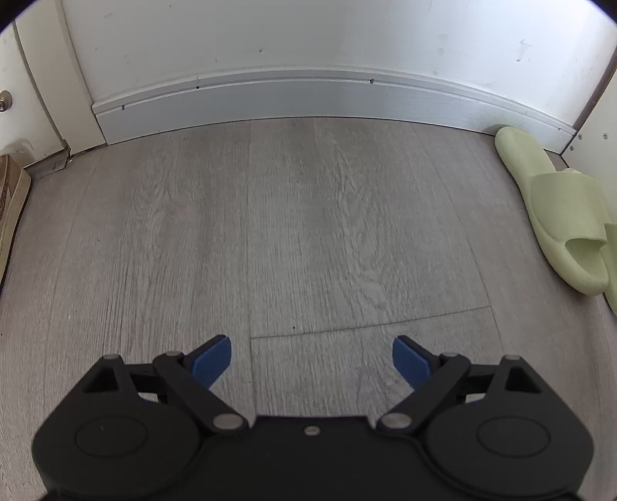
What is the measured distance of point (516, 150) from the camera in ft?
0.981

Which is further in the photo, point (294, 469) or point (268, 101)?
point (268, 101)

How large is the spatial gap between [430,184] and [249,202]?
0.609ft

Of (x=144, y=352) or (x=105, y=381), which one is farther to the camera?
(x=144, y=352)

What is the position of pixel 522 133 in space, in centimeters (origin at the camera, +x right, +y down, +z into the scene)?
(31.5, -20.1, 31.6)

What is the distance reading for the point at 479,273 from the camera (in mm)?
236

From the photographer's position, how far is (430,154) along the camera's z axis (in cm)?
30.3

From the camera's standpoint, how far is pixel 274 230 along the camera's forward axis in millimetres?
240

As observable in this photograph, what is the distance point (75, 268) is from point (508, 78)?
562 millimetres

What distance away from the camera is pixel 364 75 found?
0.885 feet

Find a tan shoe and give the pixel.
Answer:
[12,204]

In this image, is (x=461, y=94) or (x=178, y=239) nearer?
(x=178, y=239)

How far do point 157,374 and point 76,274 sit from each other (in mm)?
216

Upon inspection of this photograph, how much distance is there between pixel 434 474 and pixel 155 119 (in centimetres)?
38.7

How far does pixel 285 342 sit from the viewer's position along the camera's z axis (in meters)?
0.198

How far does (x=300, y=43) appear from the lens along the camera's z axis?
0.769 feet

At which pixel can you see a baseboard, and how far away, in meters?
[308, 96], 0.290 meters

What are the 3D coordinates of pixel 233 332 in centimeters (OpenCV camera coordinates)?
(-5.7, 4.7, 19.8)

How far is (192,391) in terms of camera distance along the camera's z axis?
0.231 ft
